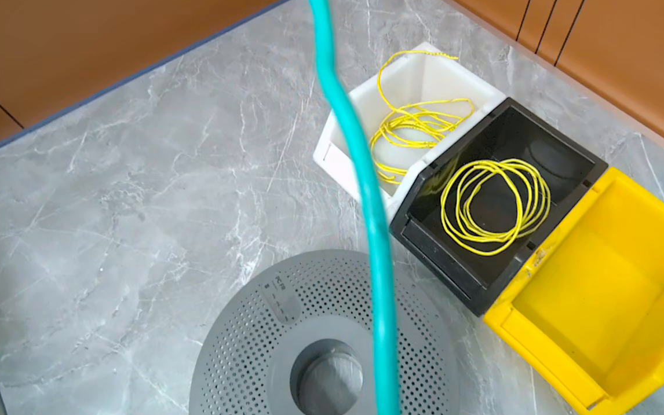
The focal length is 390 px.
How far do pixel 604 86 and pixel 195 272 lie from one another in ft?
1.890

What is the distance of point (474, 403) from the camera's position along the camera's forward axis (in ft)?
1.074

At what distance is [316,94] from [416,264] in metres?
0.269

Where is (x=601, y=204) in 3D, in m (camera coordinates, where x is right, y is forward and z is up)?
(0.271, 0.360, 0.003)

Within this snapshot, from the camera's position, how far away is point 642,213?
33.1cm

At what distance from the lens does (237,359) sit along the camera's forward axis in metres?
0.306

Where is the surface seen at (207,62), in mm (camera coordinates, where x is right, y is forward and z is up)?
(-175, 598, 195)

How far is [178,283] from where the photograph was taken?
16.62 inches

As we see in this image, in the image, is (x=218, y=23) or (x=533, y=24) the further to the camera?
(x=218, y=23)

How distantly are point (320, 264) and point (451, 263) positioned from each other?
12.2 centimetres

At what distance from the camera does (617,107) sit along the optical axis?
1.669ft

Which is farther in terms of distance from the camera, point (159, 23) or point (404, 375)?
point (159, 23)

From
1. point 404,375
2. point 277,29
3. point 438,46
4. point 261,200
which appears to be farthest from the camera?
point 277,29

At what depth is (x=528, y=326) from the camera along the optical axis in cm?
31.2

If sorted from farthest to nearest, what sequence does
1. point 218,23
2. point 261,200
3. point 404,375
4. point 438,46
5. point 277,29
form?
point 218,23, point 277,29, point 438,46, point 261,200, point 404,375

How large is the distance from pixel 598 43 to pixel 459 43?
0.186 metres

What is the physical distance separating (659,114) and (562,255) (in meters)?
0.264

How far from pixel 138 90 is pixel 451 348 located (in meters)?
0.521

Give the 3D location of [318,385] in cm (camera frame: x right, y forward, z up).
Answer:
(-1.1, 35.3, -15.1)

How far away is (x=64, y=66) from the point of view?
59.4 centimetres

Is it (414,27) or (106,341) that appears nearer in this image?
(106,341)

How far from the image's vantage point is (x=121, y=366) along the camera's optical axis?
38.6 centimetres

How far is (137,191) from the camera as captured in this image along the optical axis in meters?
0.489
